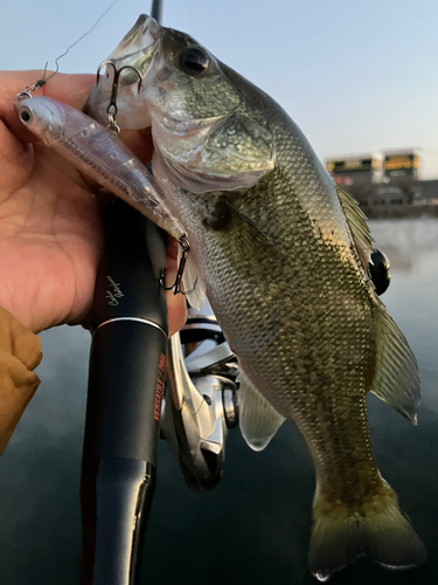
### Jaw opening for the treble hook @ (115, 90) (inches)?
0.6 inches

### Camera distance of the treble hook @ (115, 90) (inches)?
6.7 inches

